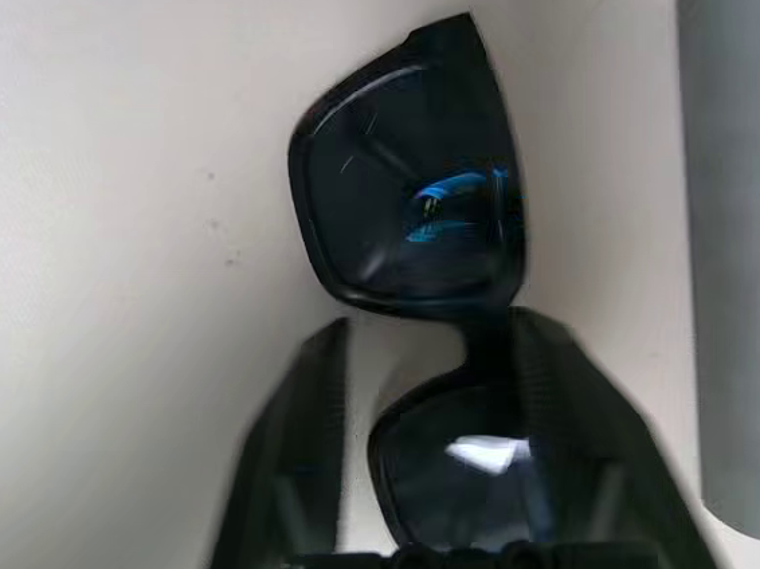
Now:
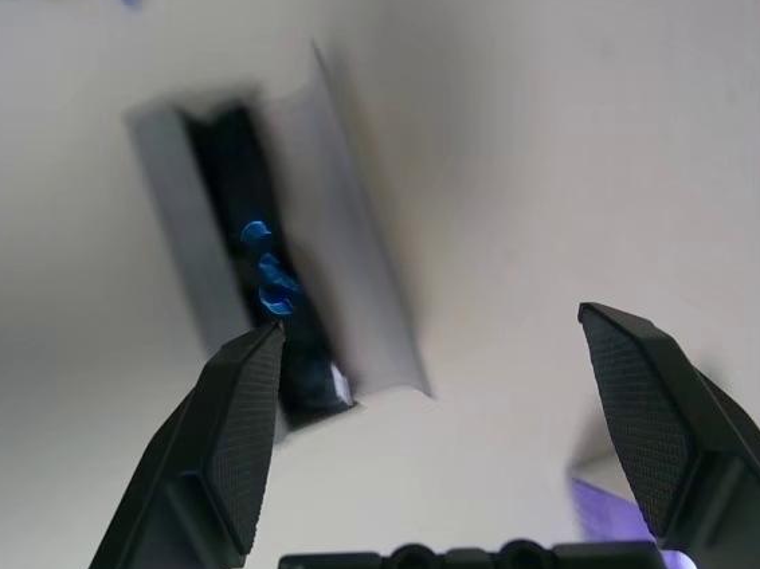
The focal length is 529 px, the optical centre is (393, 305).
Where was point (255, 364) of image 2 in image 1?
on the gripper
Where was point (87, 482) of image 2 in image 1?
hidden
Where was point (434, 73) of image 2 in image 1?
out of view
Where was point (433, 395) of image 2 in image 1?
out of view
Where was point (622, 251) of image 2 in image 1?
out of view
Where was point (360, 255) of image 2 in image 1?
out of view
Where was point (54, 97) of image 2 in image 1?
out of view
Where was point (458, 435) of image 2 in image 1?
out of view
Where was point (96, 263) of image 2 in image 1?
[574, 238]
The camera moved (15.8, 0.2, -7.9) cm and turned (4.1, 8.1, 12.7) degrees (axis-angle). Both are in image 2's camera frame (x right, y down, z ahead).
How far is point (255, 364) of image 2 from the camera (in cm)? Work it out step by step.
In image 1: it moves with the camera, so can't triangulate
Estimated depth ≈ 10.7 cm
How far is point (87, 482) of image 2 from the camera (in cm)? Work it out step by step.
In image 1: hidden, so can't triangulate
Estimated depth ≈ 23.2 cm
